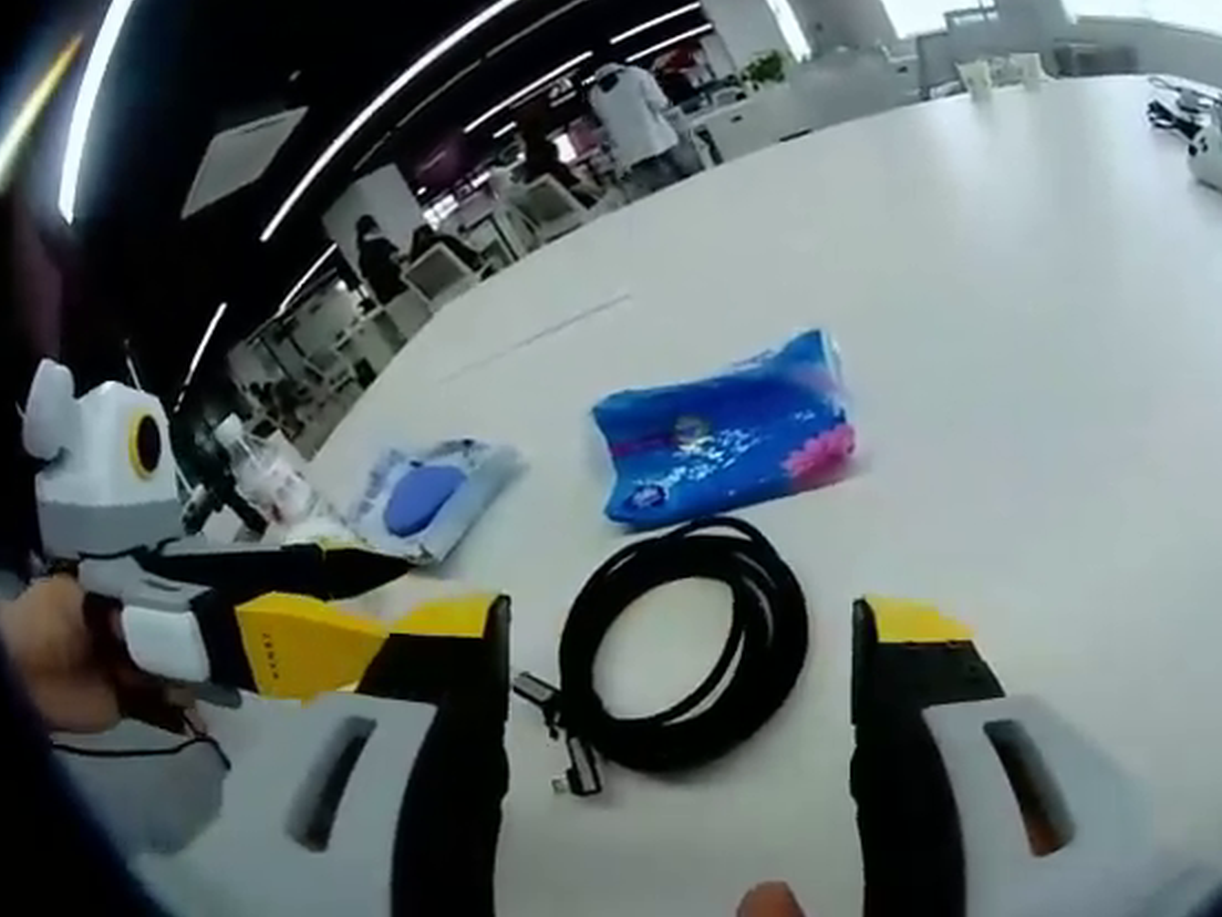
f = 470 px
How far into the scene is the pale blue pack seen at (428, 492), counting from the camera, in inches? 13.5 inches.
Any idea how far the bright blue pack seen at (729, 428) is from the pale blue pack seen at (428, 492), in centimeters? 26.1 centimeters.
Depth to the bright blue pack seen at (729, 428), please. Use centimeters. 24.3 centimeters.
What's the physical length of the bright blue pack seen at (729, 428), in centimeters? 12.8 centimeters.
